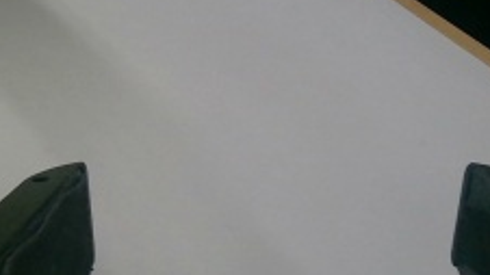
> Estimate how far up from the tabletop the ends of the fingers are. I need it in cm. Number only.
7.4
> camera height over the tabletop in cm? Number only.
15.2
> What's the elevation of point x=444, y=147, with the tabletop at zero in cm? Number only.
0.0
